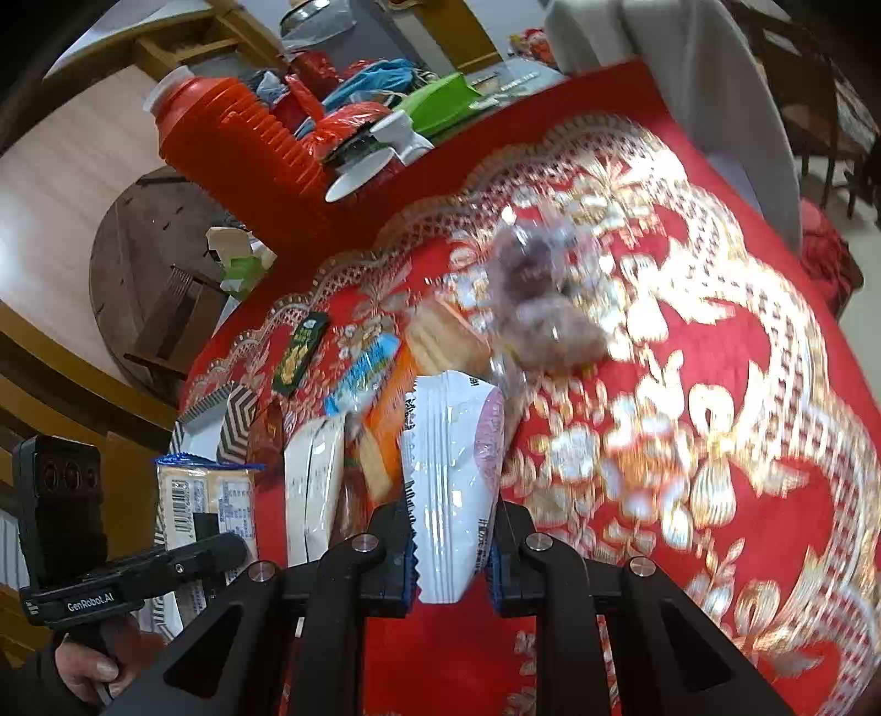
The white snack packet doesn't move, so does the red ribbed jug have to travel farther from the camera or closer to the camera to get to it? Closer
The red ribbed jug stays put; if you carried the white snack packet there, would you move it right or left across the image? Left
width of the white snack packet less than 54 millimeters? Yes
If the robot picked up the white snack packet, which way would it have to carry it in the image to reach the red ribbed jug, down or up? Up
